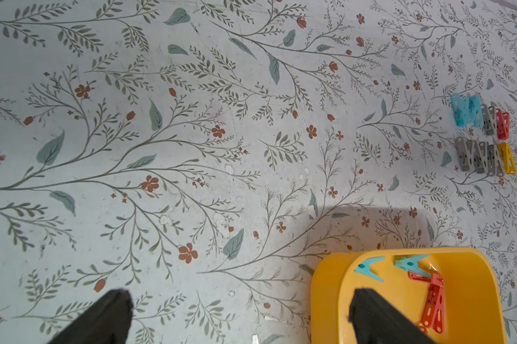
Estimate how much forward motion is left before the fingertips come level with the teal clothespin at 366,271.
A) 4.2 centimetres
B) 16.1 centimetres
C) 8.2 centimetres
Answer: B)
How much reach is still needed along the approach axis to get level with the glossy yellow storage box at 472,338?
A) 13.4 centimetres
B) 20.8 centimetres
C) 8.6 centimetres
D) 32.3 centimetres
Answer: A)
Sideways, where's the glossy yellow storage box at 472,338 compared to the fingertips?
A) left 30.3 centimetres
B) right 30.3 centimetres
Answer: B)
Should the TCP slide left or right to align with the teal clothespin at 366,271?
A) left
B) right
Answer: B)
Vertical misalignment, gripper frame, to the glossy yellow storage box at 472,338: how much and which way?
A) down 26.0 centimetres
B) up 26.0 centimetres
Answer: A)
